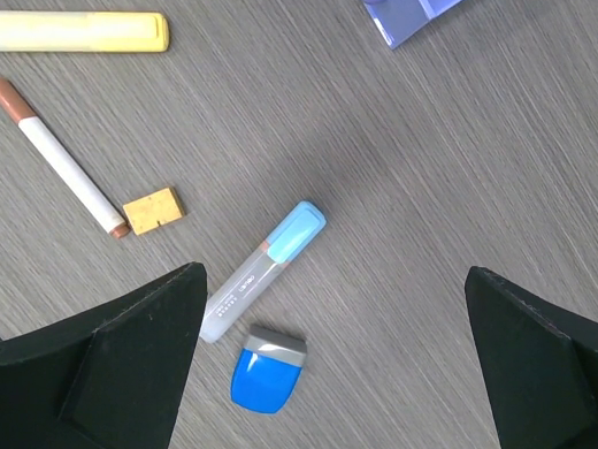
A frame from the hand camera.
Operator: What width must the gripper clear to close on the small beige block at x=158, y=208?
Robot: About 2.1 centimeters
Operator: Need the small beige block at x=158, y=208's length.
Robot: About 3.3 centimeters
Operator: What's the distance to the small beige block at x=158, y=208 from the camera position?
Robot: About 29.3 centimeters
